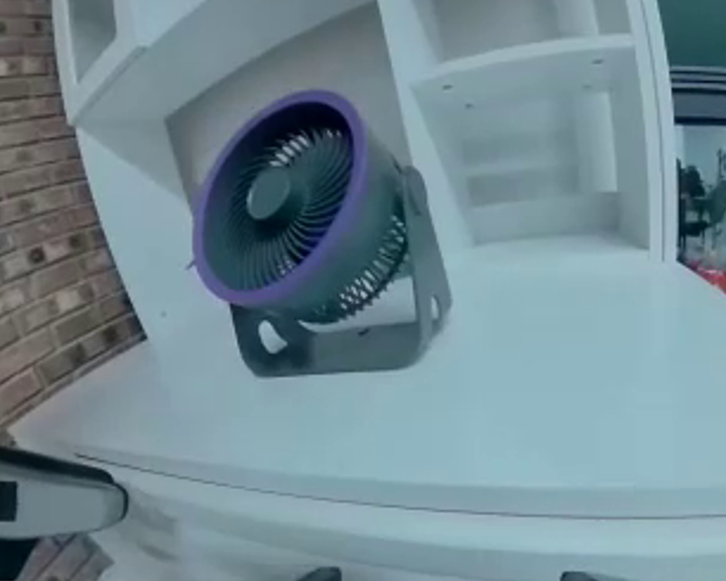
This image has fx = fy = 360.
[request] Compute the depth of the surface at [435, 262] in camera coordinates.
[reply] 261 millimetres
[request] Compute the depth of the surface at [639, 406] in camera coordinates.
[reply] 123 millimetres
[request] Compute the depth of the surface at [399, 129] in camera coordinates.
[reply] 740 millimetres
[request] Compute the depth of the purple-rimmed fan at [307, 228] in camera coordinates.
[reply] 243 millimetres
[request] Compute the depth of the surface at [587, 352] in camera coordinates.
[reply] 185 millimetres
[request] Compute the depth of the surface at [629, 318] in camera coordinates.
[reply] 214 millimetres
